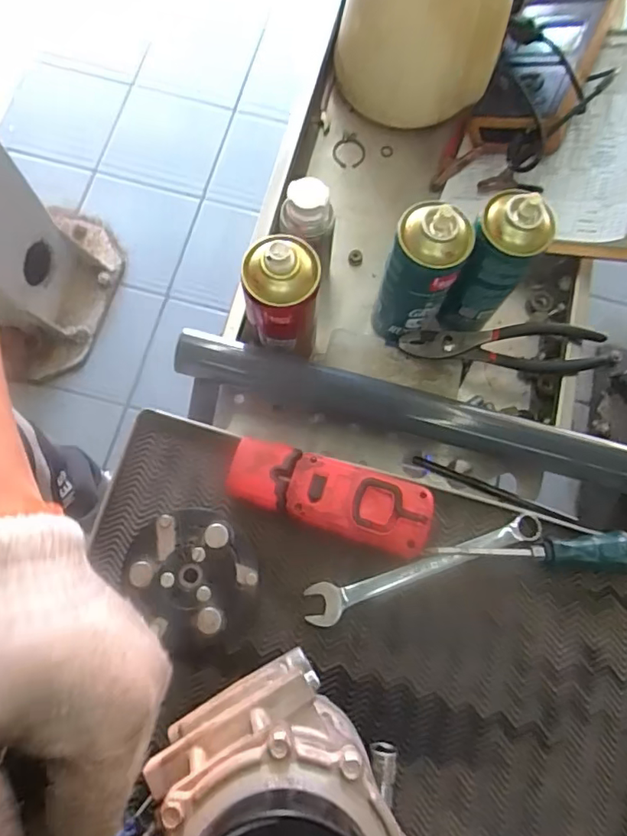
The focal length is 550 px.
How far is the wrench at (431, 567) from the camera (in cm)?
44.1
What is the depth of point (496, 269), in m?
0.484
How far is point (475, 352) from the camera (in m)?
0.533
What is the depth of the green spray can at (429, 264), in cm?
49.6
